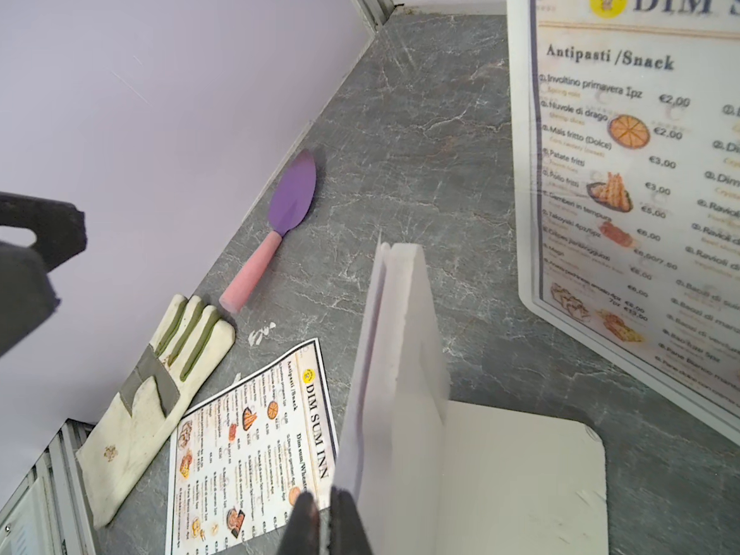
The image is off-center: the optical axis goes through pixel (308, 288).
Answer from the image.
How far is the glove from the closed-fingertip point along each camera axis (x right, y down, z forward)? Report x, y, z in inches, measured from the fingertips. (-5.7, 0.6, 16.0)
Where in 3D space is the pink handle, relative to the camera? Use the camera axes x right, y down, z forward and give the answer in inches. (-3.6, 0.9, 18.2)
